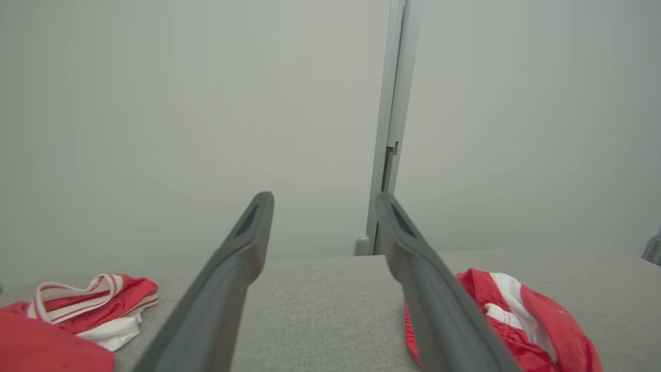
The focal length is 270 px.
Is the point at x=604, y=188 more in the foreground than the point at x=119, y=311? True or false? False.
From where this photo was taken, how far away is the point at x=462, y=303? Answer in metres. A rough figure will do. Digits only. 0.06
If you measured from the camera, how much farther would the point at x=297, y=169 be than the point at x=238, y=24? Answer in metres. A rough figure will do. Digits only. 0.11
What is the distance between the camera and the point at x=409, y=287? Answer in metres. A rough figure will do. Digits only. 0.07
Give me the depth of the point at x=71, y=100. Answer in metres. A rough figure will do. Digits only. 0.52
